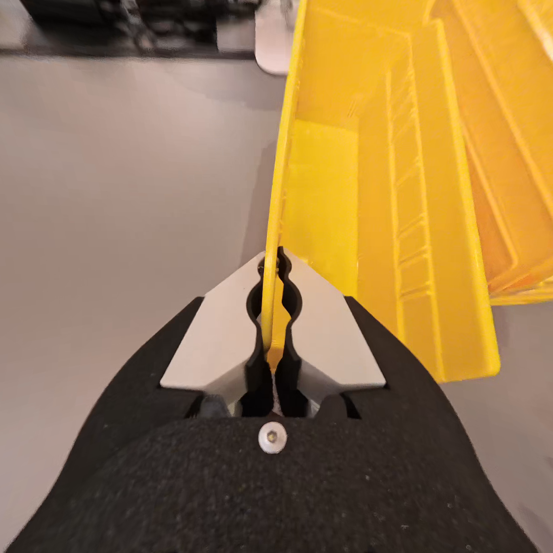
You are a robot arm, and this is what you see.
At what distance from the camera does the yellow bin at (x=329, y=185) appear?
25.7 cm

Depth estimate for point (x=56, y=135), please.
26.9 cm

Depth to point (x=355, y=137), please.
27.6 cm

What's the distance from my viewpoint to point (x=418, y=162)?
17.7 cm

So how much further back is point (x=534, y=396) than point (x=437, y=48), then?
4.0 cm

